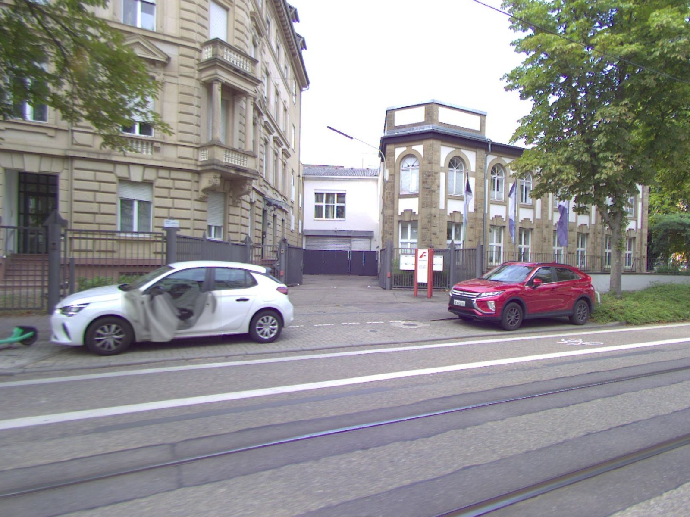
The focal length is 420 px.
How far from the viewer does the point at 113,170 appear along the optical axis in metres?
15.9

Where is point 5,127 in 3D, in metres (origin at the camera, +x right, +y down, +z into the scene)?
(-11.30, -4.20, 14.74)

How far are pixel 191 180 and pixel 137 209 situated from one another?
7.48ft

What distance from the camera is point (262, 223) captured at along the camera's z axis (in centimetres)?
2516

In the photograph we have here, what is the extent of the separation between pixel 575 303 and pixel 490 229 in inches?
550

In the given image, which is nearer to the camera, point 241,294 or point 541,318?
point 241,294

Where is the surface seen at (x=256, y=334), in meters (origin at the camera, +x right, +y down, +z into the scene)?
(-1.65, 1.37, 8.03)

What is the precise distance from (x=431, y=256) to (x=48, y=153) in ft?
48.8

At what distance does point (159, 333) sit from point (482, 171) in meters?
20.9

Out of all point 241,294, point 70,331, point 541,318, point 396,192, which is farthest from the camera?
point 396,192

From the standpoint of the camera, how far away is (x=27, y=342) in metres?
7.27

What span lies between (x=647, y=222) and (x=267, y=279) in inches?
1490

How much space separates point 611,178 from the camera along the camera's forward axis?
525 inches

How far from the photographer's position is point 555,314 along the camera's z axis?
12.5m

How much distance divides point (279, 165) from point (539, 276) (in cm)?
2194

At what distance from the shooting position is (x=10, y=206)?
16.3m

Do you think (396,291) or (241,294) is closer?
(241,294)

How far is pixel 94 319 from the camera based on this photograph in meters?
6.79

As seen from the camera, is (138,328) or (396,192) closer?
(138,328)

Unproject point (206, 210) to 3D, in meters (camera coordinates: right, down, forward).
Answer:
(-5.78, -1.96, 18.08)

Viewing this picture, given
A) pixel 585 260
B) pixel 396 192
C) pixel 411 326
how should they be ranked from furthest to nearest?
pixel 585 260 → pixel 396 192 → pixel 411 326

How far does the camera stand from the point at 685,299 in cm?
1400

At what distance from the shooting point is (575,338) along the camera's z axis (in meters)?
8.58
